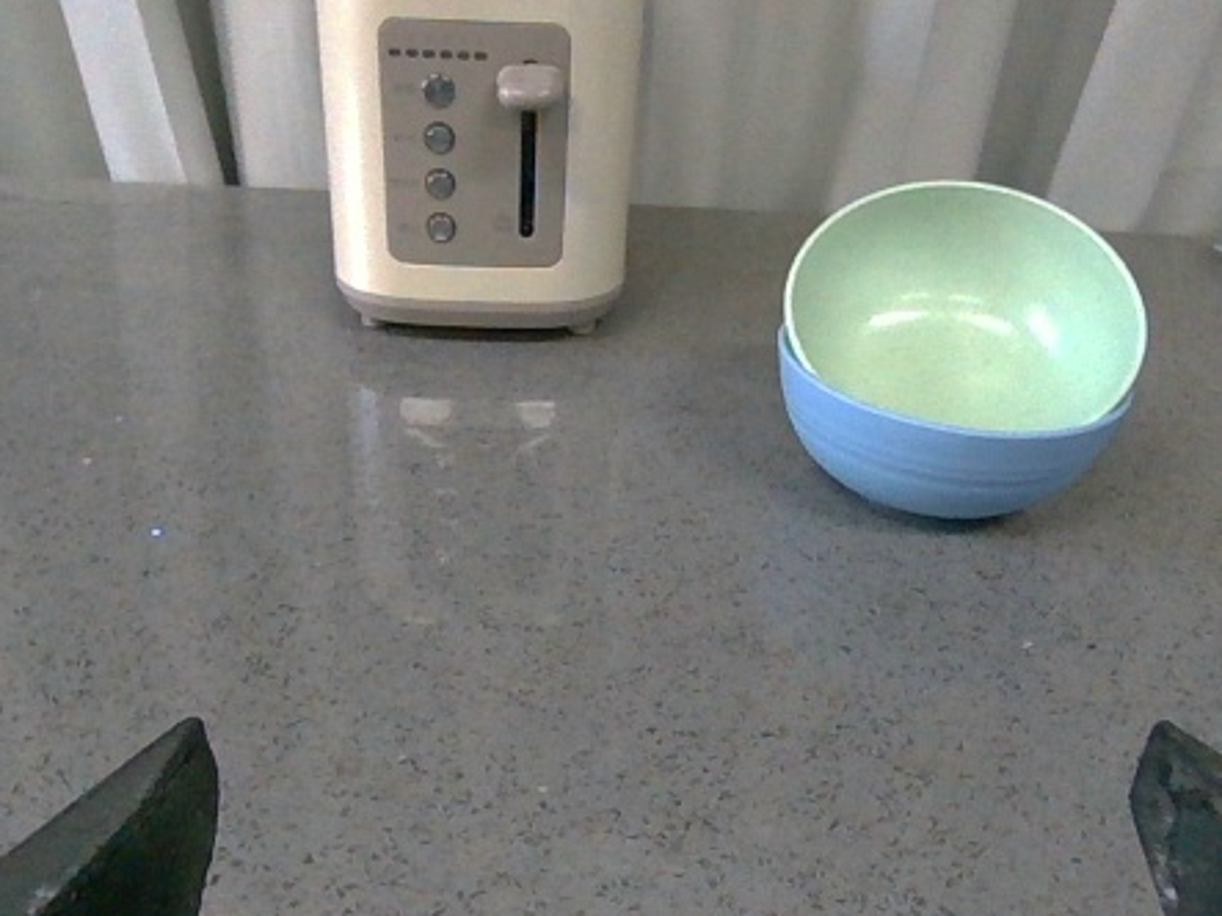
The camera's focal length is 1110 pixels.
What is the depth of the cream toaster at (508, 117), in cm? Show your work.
Real size ≈ 14.3 cm
Edge pixels: (324, 112), (633, 122)
Size in pixels = √((633 − 324)² + (122 − 112)²) = 309 px
Distance from the camera = focal length × real size / size in pixels = 1110 × 14.3 / 309 = 51.4 cm
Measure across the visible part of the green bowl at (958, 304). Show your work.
Real size ≈ 13.1 cm
Edge pixels: (793, 269), (1144, 339)
Size in pixels = √((1144 − 793)² + (339 − 269)²) = 358 px
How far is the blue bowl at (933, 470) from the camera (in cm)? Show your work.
Real size ≈ 11.0 cm
Edge pixels: (787, 411), (1088, 467)
Size in pixels = √((1088 − 787)² + (467 − 411)²) = 306 px
Distance from the camera = focal length × real size / size in pixels = 1110 × 11.0 / 306 = 39.9 cm
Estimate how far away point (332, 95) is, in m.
0.505
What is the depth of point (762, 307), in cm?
62.1
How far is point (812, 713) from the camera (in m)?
0.336
